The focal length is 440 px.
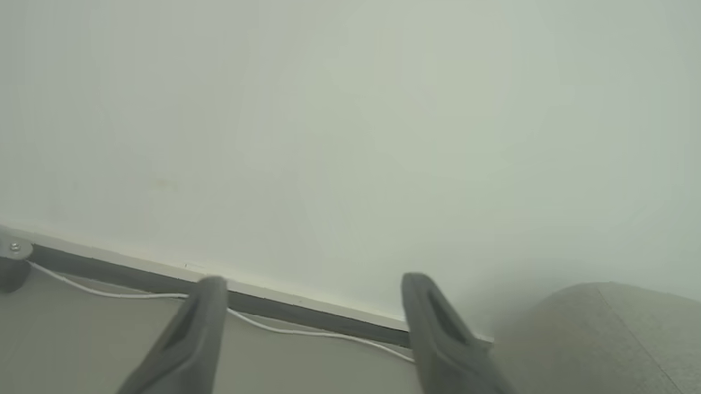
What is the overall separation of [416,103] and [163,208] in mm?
415

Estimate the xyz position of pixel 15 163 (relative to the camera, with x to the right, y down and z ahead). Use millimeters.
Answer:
(-494, -52, 617)

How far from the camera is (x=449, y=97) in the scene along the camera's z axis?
62.9cm

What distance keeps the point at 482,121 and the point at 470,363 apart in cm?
61.4

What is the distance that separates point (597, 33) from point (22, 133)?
78.8 centimetres

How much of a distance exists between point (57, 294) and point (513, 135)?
0.757 metres

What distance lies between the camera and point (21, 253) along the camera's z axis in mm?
635

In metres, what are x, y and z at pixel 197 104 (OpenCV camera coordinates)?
(-0.207, -0.125, 0.600)

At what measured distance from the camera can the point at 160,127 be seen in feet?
2.006

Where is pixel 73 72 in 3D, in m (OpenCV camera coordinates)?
(-0.359, -0.163, 0.563)

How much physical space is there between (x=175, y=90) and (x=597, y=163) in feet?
2.062

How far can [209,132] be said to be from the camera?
24.50 inches

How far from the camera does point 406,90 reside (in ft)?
2.027

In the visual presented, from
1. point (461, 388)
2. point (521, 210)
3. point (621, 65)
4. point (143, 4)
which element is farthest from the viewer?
point (521, 210)

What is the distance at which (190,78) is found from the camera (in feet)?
1.912

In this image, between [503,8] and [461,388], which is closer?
[461,388]

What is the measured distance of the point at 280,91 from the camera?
1.975 ft

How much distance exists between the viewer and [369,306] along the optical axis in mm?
823

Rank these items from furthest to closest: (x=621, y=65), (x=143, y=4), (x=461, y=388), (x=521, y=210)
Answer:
(x=521, y=210)
(x=621, y=65)
(x=143, y=4)
(x=461, y=388)

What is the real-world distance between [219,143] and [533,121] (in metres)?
0.450

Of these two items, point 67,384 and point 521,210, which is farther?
point 521,210

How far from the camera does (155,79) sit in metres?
0.578
